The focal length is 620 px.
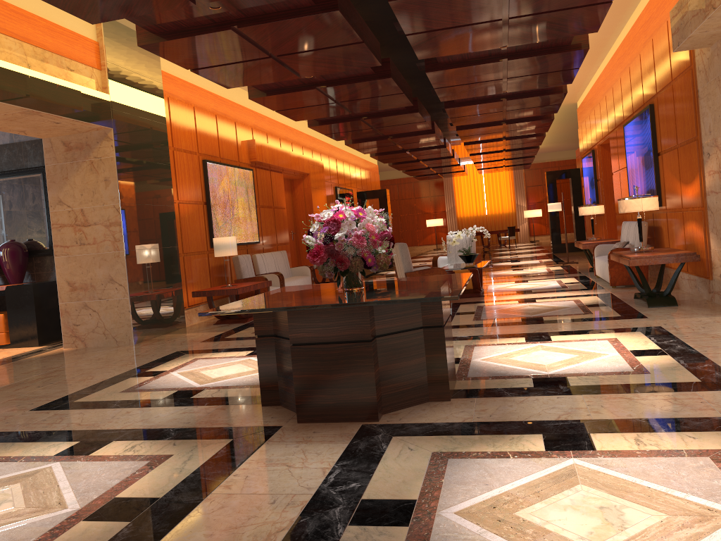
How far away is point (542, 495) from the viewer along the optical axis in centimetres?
256

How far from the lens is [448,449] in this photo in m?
3.19

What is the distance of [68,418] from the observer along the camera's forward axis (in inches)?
178

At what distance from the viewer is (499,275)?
13018 mm

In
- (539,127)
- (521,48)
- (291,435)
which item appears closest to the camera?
(291,435)

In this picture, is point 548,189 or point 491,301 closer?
point 491,301

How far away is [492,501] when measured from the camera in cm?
255

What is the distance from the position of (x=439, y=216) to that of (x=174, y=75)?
2258 cm

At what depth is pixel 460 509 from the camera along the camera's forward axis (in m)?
2.51

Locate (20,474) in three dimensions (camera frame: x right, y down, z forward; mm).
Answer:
(-1859, 1250, 3408)

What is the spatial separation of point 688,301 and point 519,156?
1458 cm

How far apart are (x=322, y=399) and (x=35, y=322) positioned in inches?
248

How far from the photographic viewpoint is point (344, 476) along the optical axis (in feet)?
9.70

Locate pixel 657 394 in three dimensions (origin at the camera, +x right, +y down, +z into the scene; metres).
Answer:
(1.81, 0.91, 3.81)

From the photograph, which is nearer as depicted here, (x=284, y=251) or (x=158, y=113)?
(x=158, y=113)

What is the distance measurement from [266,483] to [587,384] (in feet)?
7.54

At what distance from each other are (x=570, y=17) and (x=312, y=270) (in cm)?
838

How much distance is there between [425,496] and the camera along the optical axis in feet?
8.70

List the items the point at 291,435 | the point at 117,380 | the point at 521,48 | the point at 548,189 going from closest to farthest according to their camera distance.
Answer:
1. the point at 291,435
2. the point at 117,380
3. the point at 521,48
4. the point at 548,189

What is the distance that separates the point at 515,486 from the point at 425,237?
2885cm

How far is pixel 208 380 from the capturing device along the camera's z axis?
539cm

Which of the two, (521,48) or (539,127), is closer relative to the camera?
(521,48)

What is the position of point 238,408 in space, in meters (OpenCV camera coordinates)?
(-0.86, 1.14, 4.37)
